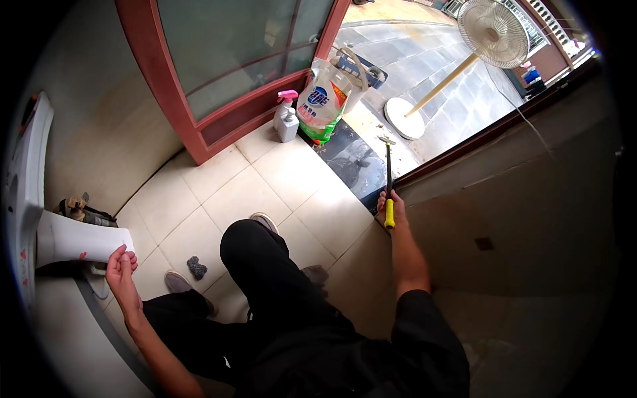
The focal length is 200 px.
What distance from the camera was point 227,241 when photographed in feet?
1.234

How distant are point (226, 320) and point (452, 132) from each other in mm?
2098

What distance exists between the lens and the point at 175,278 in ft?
2.154

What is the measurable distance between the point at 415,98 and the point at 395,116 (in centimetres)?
41.4

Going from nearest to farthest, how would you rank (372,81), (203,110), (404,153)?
(203,110)
(372,81)
(404,153)

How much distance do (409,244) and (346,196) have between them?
20.24 inches

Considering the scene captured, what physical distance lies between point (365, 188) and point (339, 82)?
0.548 m

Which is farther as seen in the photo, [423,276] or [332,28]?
[332,28]

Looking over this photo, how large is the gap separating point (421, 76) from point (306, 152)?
5.159 feet

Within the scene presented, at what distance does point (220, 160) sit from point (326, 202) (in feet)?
1.780

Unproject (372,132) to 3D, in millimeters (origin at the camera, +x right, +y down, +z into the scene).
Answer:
(331, -395, 1146)

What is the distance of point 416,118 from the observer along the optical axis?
50.52 inches

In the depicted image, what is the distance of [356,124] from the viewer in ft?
3.709

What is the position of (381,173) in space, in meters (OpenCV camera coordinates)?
(0.345, -0.137, 1.061)

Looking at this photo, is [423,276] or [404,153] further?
[404,153]

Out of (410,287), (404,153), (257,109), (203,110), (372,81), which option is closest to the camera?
(410,287)

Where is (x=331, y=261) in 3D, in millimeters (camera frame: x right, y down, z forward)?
(64, 285, 896)

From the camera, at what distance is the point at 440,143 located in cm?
138.7

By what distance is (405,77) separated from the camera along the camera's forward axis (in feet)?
4.776

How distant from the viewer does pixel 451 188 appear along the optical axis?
1.850ft

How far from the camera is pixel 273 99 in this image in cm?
78.1

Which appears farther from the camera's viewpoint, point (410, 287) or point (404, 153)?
point (404, 153)

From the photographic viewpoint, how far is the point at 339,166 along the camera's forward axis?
1028 mm
